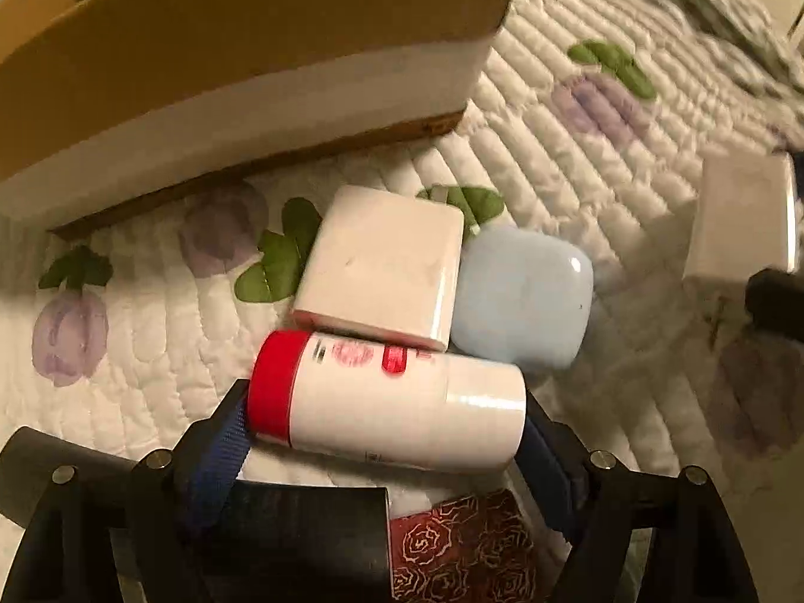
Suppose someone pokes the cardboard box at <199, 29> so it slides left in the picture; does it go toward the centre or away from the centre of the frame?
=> away from the centre
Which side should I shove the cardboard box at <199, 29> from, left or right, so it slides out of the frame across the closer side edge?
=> right
